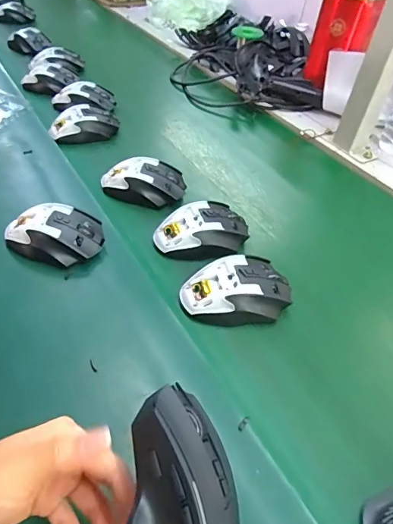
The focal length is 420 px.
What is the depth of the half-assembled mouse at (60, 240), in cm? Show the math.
Edge pixels: (10, 222), (103, 247)
Real size ≈ 11.3 cm
Size in the image = √((103 - 10)² + (247 - 222)²) = 96 px
Distance = focal length · real size / size in the image = 420 · 11.3 / 96 = 49.4 cm
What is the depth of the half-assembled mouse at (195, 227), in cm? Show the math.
Edge pixels: (152, 240), (247, 224)
Real size ≈ 11.8 cm
Size in the image = √((247 - 152)² + (240 - 224)²) = 96 px
Distance = focal length · real size / size in the image = 420 · 11.8 / 96 = 51.6 cm
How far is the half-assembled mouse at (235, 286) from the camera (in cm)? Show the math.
Edge pixels: (178, 296), (290, 287)
Real size ≈ 11.9 cm
Size in the image = √((290 - 178)² + (296 - 287)²) = 112 px
Distance = focal length · real size / size in the image = 420 · 11.9 / 112 = 44.6 cm
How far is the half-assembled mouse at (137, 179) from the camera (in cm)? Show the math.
Edge pixels: (102, 176), (184, 195)
Real size ≈ 11.9 cm
Size in the image = √((184 - 102)² + (195 - 176)²) = 84 px
Distance = focal length · real size / size in the image = 420 · 11.9 / 84 = 59.5 cm
